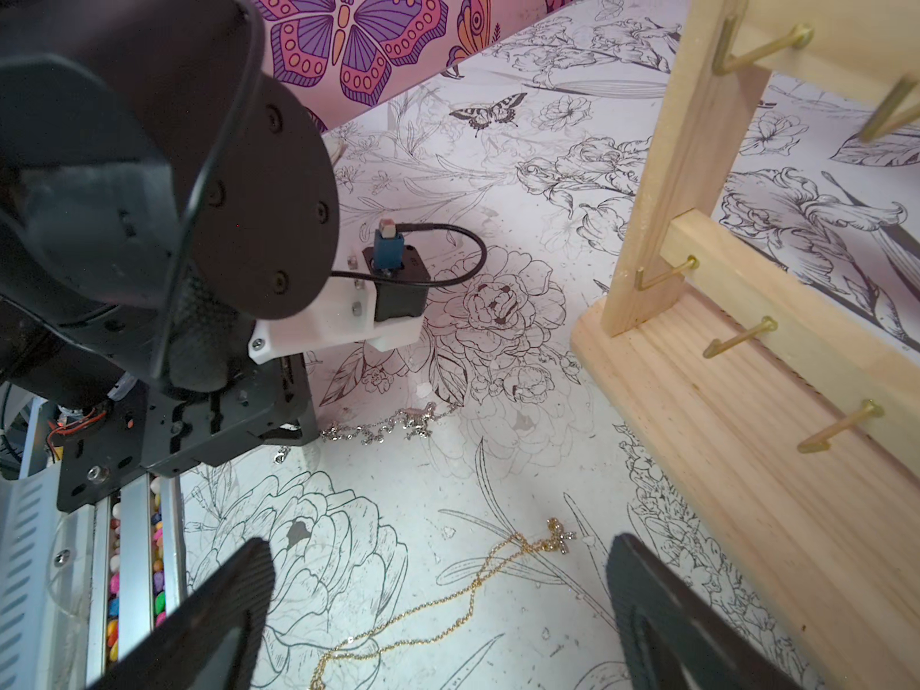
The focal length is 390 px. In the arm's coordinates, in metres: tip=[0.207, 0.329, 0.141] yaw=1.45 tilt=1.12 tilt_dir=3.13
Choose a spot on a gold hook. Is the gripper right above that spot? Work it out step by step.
Gold hook: at (813, 444)
Going straight down, the gripper lands at: (495, 608)
Gap right in the image ≈ 0.134 m
Gap up in the image ≈ 0.046 m
Image right, in the arm's axes = (cos(yaw), sin(yaw)) = (cos(1.45), sin(1.45)) = (0.121, 0.993)
Image up, in the arm's axes = (-sin(yaw), cos(yaw)) = (-0.993, 0.121)
Move = gap right × image right + gap up × image up = 0.134 × (0.121, 0.993) + 0.046 × (-0.993, 0.121) = (-0.029, 0.139) m
New position = tip + move = (0.207, 0.329) + (-0.029, 0.139) = (0.178, 0.468) m
Length of the move = √((-0.029)² + 0.139²) = 0.142 m
Lined up (within 0.02 m)? 0.142 ≥ 0.02, so no
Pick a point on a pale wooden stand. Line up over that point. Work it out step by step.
Pale wooden stand: at (840, 525)
Going straight down, the gripper lands at: (495, 608)
Gap right in the image ≈ 0.160 m
Gap up in the image ≈ 0.028 m
Image right, in the arm's axes = (cos(yaw), sin(yaw)) = (cos(1.45), sin(1.45)) = (0.121, 0.993)
Image up, in the arm's axes = (-sin(yaw), cos(yaw)) = (-0.993, 0.121)
Move = gap right × image right + gap up × image up = 0.160 × (0.121, 0.993) + 0.028 × (-0.993, 0.121) = (-0.008, 0.162) m
New position = tip + move = (0.207, 0.329) + (-0.008, 0.162) = (0.199, 0.491) m
Length of the move = √((-0.008)² + 0.162²) = 0.162 m
Lined up to begin with (within 0.02 m)? 0.162 ≥ 0.02, so no
